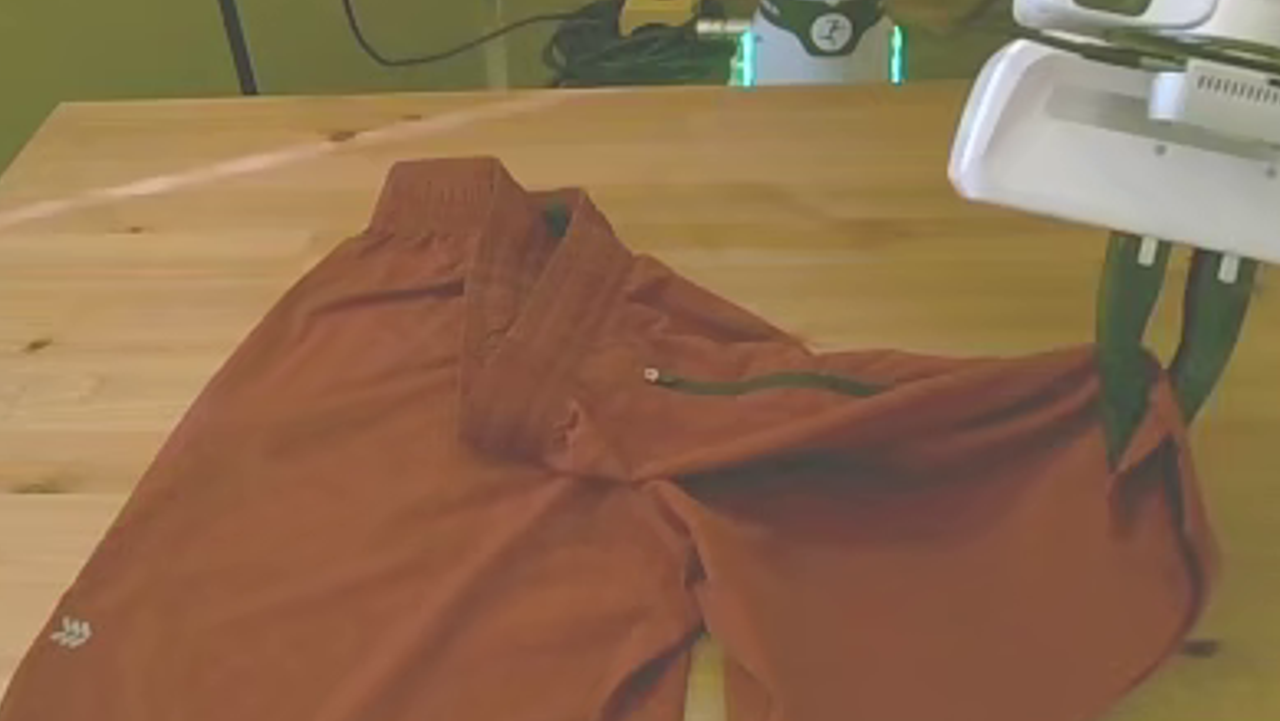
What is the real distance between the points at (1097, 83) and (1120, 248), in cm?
6.8
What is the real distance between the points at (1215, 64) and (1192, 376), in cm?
12.7
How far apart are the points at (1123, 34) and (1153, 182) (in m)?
0.061
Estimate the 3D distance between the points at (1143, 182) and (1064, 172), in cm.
3.1
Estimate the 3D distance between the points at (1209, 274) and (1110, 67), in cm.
9.5
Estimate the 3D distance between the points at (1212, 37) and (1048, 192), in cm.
8.6
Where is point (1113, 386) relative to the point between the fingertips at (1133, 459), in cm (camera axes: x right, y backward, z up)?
-1.1, 0.7, 3.1
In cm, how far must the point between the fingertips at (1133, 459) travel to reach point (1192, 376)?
4.3
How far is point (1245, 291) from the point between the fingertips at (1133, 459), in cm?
8.3
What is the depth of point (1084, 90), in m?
0.526
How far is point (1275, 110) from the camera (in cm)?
51.6
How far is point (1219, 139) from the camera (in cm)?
52.1
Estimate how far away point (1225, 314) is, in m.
0.525
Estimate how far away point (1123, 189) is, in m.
0.522
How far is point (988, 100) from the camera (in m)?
0.525
